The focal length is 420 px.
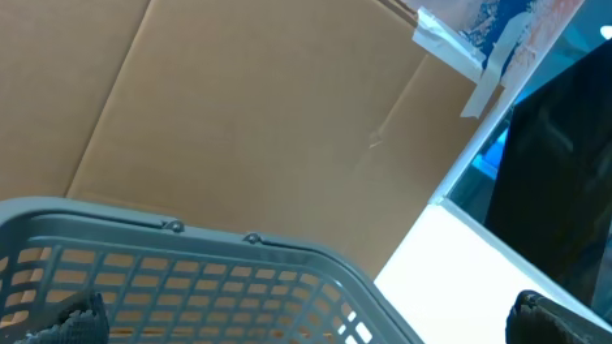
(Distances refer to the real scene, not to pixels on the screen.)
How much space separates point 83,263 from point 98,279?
1.80 inches

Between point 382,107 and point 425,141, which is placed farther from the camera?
point 425,141

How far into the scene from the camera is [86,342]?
3.58 inches

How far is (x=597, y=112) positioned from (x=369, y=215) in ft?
1.308

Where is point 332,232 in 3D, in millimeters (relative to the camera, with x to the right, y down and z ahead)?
(44, 99, 696)

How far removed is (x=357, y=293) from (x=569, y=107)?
0.488 metres

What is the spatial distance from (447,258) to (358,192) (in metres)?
0.238

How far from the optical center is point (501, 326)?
0.690 meters

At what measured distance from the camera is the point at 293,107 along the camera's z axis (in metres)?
0.538

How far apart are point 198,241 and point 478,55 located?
0.511m

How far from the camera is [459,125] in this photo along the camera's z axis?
715 mm

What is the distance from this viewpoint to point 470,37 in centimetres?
63.1

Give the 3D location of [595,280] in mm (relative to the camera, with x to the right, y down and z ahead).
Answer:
(426, 160, 620)

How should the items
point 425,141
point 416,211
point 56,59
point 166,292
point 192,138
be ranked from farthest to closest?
point 416,211 > point 425,141 > point 192,138 > point 166,292 > point 56,59

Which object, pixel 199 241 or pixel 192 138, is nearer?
pixel 199 241

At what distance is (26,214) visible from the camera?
323 mm

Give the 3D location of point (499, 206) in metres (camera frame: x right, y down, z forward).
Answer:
(0.339, 0.060, 0.741)

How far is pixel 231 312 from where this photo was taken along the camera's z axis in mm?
497

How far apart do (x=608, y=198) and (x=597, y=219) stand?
0.036 metres

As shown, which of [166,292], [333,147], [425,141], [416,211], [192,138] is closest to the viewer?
[166,292]

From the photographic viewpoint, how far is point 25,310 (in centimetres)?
35.5

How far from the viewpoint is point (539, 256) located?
67.9cm

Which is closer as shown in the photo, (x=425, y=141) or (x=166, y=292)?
(x=166, y=292)
